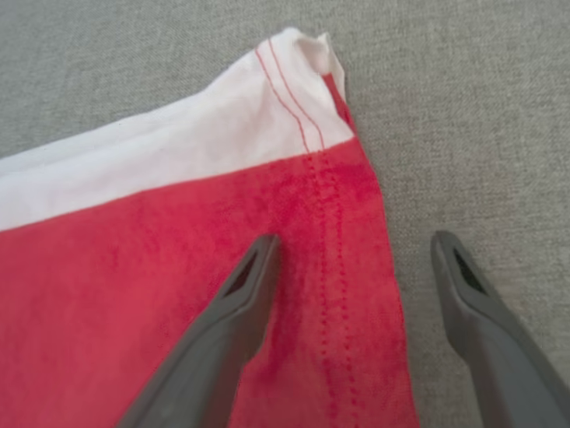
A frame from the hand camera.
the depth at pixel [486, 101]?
0.095 m
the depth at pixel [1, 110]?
0.187 m
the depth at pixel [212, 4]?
0.153 m
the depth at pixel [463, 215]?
0.089 m
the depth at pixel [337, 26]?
0.124 m
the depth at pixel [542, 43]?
0.093 m
